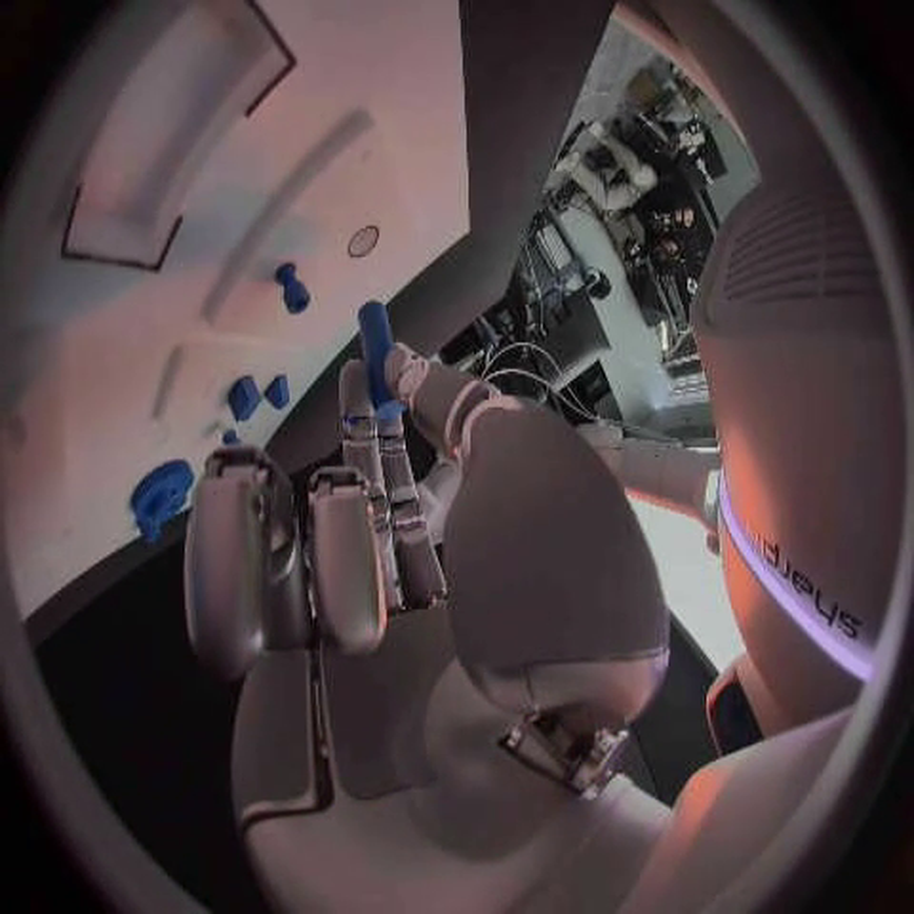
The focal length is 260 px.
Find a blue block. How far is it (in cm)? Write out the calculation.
Pixel: (242, 398)
Edge pixels: (244, 376), (244, 419)
Size in pixels = 419 − 376 = 43 px
Actual size ≈ 2.4 cm
Depth = focal length × actual size ÷ size in pixels = 260 × 2.4 ÷ 43 = 14.5 cm
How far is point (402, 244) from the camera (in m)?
0.166
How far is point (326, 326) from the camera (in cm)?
18.4
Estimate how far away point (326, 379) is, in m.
0.279
